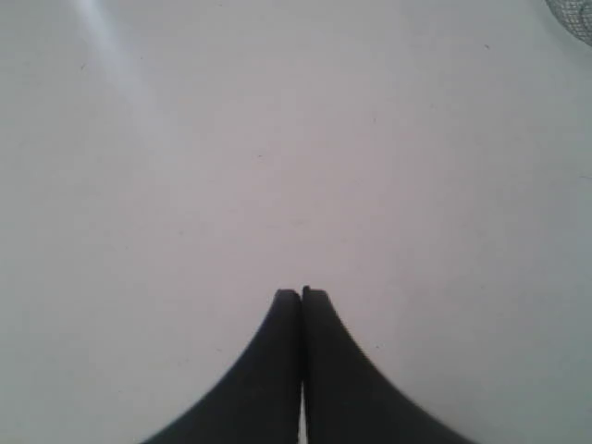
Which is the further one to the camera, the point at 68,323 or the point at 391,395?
the point at 68,323

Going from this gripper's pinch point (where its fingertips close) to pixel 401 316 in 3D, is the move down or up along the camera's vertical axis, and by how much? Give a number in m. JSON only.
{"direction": "down", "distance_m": 0.026}

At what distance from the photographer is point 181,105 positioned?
0.380 m

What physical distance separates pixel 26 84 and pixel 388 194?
36.9cm

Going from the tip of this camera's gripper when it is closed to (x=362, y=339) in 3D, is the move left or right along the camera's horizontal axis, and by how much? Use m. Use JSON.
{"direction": "right", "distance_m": 0.031}

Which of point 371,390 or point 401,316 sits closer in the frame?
point 371,390

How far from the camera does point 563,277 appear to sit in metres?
0.230

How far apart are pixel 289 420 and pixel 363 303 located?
17.7 centimetres

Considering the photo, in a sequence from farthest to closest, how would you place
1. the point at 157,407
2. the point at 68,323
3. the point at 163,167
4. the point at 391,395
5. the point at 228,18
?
the point at 228,18
the point at 163,167
the point at 68,323
the point at 157,407
the point at 391,395

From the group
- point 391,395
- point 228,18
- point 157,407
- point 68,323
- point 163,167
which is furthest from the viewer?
point 228,18

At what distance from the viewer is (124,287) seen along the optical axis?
0.265 m

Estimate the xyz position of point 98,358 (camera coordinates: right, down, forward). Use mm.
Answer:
(-101, 81, 237)

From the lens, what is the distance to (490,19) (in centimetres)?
39.6

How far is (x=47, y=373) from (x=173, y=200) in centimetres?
12.2

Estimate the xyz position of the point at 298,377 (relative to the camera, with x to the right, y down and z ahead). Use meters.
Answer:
(0.001, 0.032, 0.083)

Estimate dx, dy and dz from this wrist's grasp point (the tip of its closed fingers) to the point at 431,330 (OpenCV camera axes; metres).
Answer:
(0.064, 0.031, 0.102)

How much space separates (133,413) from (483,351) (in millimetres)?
165

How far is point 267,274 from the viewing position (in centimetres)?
25.6

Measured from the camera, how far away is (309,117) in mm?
345

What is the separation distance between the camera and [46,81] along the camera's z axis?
17.25 inches

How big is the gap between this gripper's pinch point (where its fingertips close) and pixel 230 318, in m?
0.130

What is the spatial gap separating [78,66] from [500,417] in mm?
452

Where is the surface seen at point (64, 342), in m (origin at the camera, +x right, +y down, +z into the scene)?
(-0.123, 0.076, 0.246)

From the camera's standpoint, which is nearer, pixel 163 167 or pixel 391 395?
pixel 391 395

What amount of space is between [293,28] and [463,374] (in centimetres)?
34.4

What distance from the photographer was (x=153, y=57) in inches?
17.27

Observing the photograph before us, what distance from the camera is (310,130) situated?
335 mm
